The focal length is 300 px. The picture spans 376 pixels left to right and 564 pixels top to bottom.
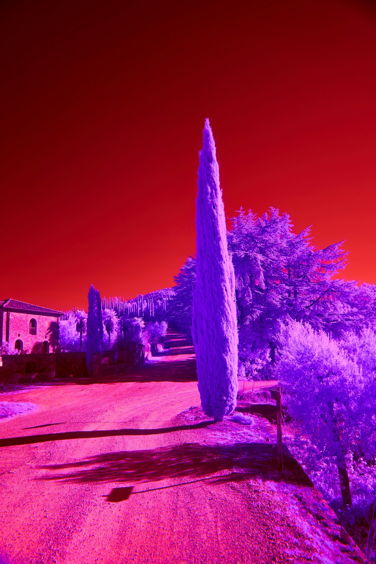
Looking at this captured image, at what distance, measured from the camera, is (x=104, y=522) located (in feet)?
15.9

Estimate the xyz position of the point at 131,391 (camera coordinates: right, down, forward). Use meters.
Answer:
(-3.37, 6.49, 17.69)

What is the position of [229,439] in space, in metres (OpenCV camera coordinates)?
(1.22, 4.63, 8.80)

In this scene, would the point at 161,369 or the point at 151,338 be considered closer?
the point at 161,369

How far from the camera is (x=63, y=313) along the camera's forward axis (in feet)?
139

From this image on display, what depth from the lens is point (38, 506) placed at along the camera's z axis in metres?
5.36

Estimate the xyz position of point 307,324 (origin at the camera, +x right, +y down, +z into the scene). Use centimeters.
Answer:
(504, 180, 1259)

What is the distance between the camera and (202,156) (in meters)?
12.9

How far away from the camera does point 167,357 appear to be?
39188 millimetres

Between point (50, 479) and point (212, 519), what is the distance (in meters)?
3.64

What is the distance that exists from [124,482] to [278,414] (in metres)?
3.69

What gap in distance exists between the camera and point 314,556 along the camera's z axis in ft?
13.4

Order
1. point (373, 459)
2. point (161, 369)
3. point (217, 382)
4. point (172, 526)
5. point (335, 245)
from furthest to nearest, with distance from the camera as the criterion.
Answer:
point (161, 369) > point (335, 245) > point (217, 382) > point (373, 459) > point (172, 526)

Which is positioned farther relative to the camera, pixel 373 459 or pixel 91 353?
pixel 91 353

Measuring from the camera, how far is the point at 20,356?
22.8 meters

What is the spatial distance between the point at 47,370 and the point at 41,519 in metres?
19.3

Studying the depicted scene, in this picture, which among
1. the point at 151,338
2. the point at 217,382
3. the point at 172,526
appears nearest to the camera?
the point at 172,526

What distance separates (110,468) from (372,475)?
20.2ft

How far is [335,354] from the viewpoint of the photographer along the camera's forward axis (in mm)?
7508

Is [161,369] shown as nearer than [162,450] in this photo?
No

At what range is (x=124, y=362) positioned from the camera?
28.3 m

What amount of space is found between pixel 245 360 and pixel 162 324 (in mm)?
44679

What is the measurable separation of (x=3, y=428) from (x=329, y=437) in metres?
10.4
